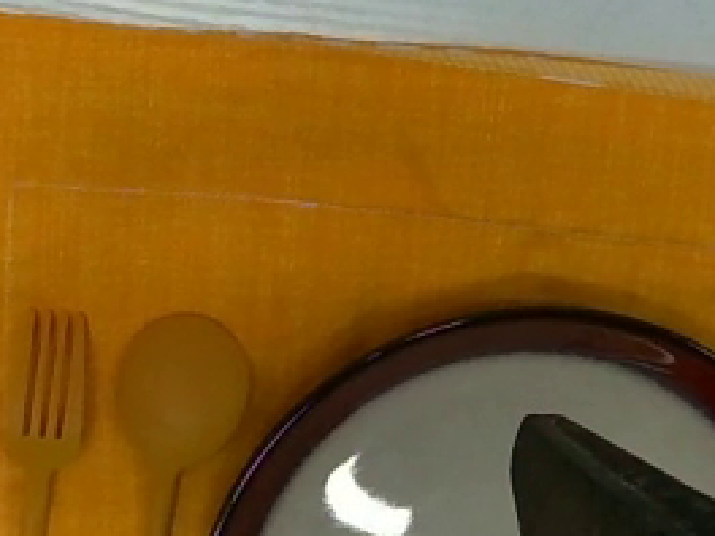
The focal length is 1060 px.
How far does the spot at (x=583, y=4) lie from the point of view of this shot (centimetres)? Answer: roughly 32.3 cm
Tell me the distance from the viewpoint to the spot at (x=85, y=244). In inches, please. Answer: roughly 12.2 in
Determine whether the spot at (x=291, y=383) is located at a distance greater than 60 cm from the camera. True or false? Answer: false
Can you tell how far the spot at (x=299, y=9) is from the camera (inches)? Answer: roughly 12.3 in
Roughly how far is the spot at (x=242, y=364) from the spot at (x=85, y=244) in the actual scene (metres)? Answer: roughly 0.059 m
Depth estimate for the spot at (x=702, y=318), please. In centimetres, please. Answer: roughly 33.3 cm
